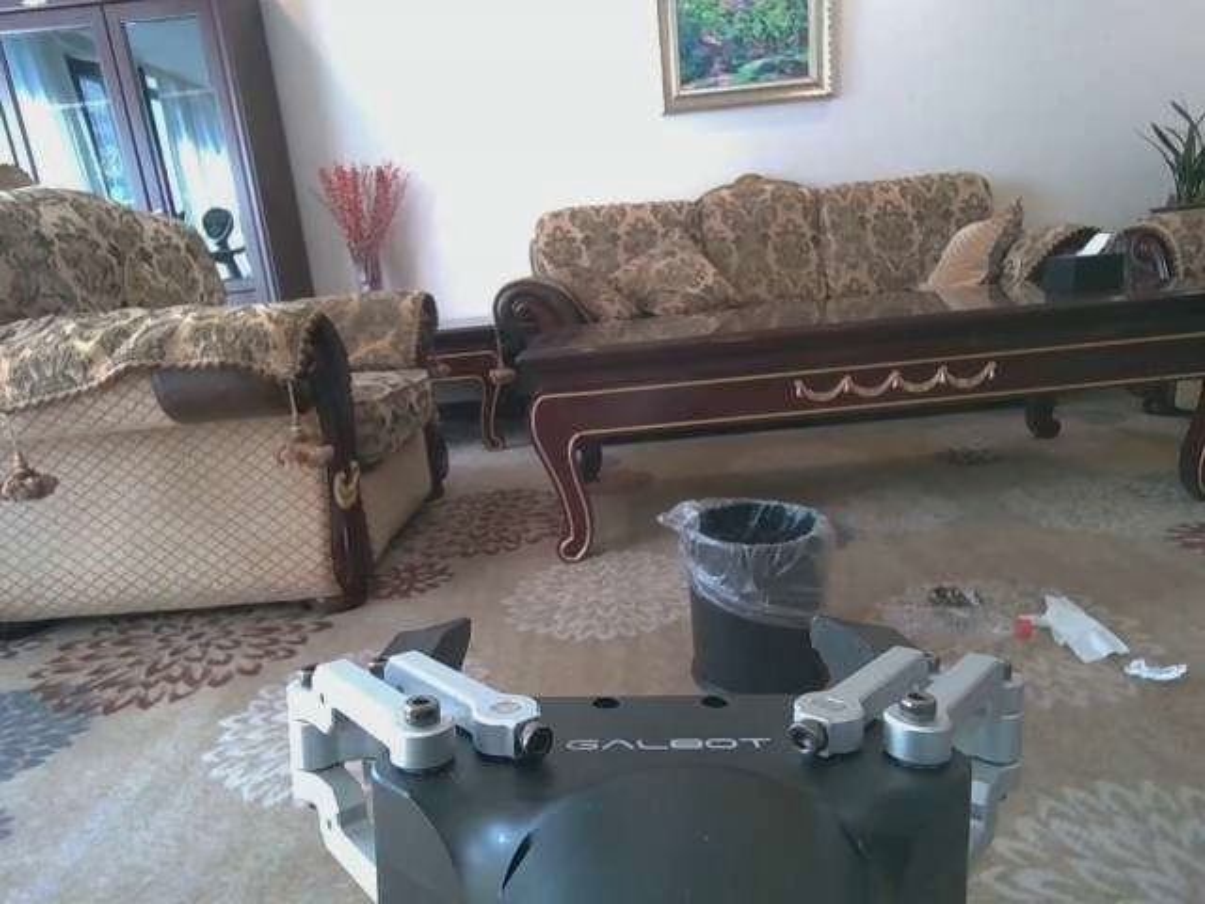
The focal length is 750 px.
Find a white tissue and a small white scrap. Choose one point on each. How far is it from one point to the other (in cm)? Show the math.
White tissue: at (1074, 629), depth ≈ 122.4 cm
Small white scrap: at (1140, 669), depth ≈ 112.3 cm
Offset across the image ≈ 5.3 cm
Depth offset = 122.4 - 112.3 = 10.1 cm
Distance = √(offset across the image² + depth offset²) = √(5.3² + 10.1²) = 11.4 cm
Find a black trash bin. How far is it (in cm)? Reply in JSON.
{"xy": [755, 554], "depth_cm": 108.1}
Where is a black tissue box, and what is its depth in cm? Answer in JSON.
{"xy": [1074, 274], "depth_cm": 179.4}
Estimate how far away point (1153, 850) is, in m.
0.807
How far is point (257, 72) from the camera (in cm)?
326.2
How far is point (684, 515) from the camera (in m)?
1.202
